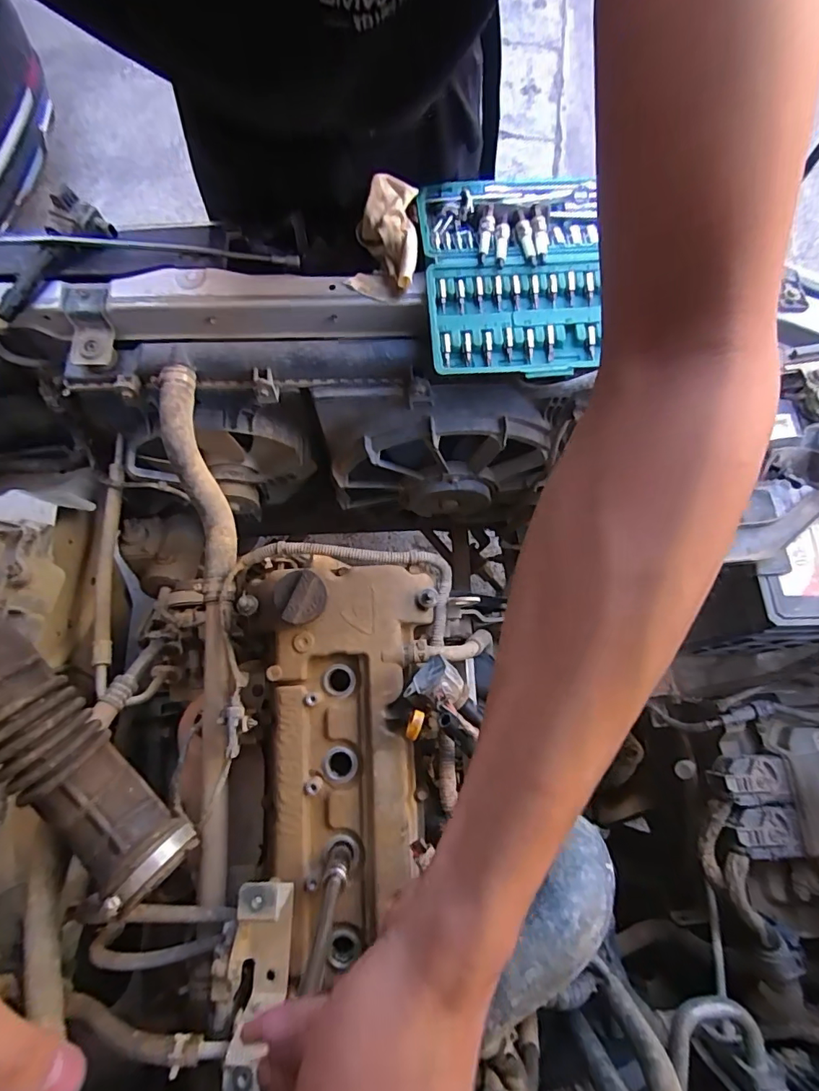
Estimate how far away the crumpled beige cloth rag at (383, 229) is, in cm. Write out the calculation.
Opposite edges: (396, 178), (379, 300)
Physical size: about 13.5 cm
Size in the image = sqrt((396 - 379)^2 + (300 - 178)^2) = 123 px
Focal length: about 510 px
Distance = focal length * physical size / size in the image = 510 * 13.5 / 123 = 56.0 cm
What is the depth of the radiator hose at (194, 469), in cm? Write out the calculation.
Opposite edges: (167, 367), (225, 582)
Physical size: about 25.1 cm
Size in the image = sqrt((225 - 167)^2 + (582 - 367)^2) = 223 px
Distance = focal length * physical size / size in the image = 510 * 25.1 / 223 = 57.4 cm
